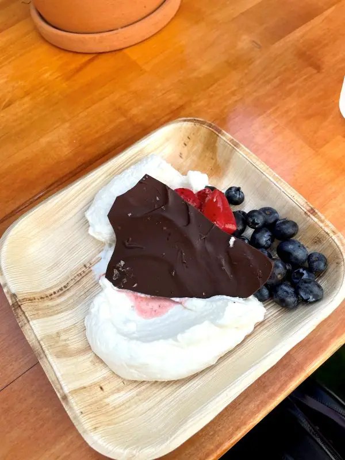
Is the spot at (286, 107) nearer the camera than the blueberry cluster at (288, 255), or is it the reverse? The blueberry cluster at (288, 255).
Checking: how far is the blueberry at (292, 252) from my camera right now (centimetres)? That's 34.6 centimetres.
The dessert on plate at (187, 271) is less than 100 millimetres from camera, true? no
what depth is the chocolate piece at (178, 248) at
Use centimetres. It's roughly 33.5 centimetres from the lens.
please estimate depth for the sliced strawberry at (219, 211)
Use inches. 13.9 inches.
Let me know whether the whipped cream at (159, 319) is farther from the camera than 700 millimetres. no
